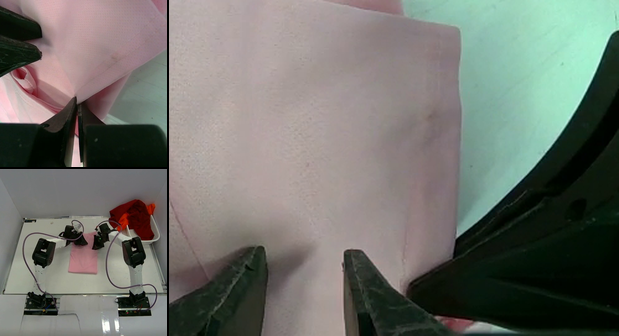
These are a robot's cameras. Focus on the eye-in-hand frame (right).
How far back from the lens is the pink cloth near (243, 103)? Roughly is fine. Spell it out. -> Six inches
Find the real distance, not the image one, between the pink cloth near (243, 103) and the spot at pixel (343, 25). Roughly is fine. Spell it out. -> Two inches
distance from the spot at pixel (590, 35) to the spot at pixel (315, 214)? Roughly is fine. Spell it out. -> Ten inches
